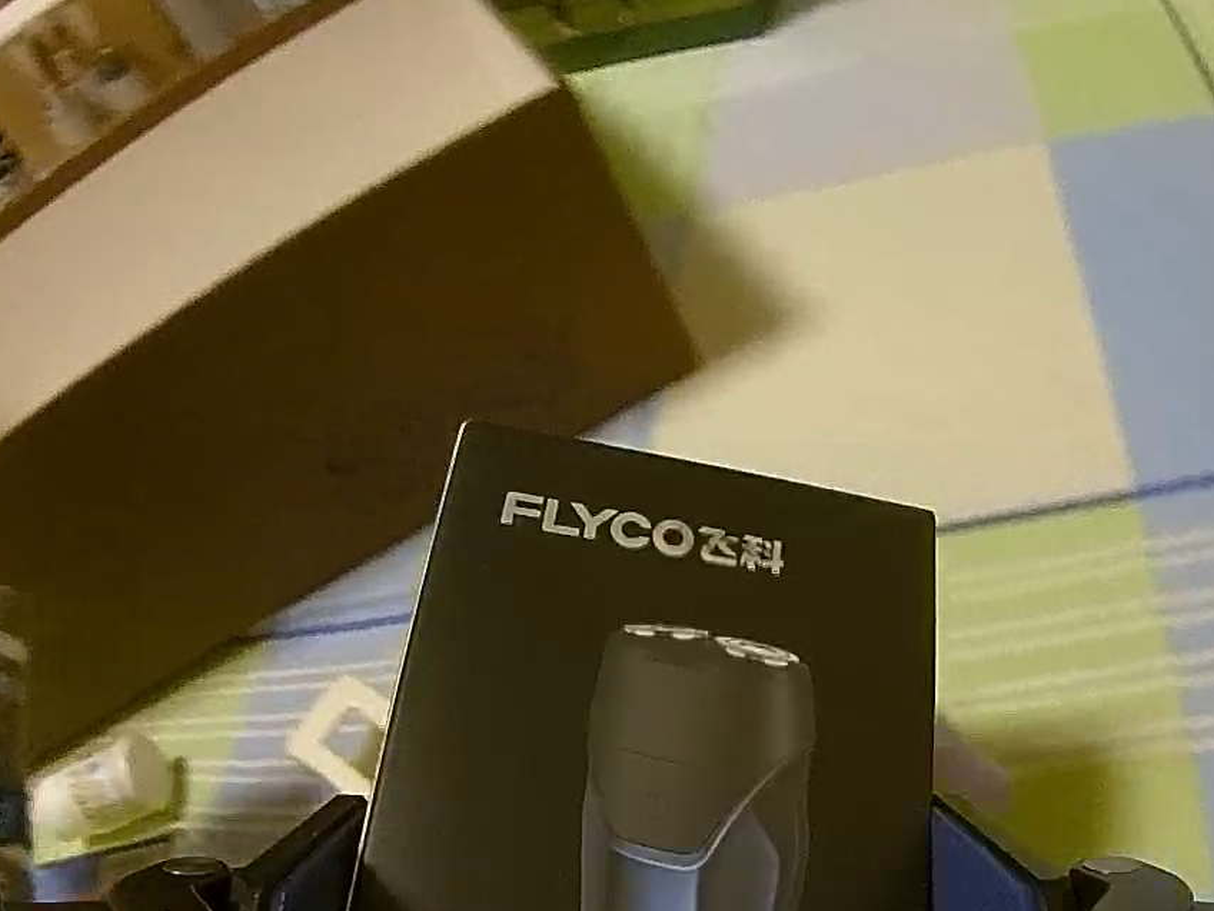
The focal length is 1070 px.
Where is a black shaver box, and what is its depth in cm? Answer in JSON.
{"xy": [647, 865], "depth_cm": 11.7}
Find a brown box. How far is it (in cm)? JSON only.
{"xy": [202, 388], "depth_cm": 29.6}
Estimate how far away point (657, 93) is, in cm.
49.2
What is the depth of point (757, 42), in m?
0.49
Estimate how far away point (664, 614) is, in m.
0.13
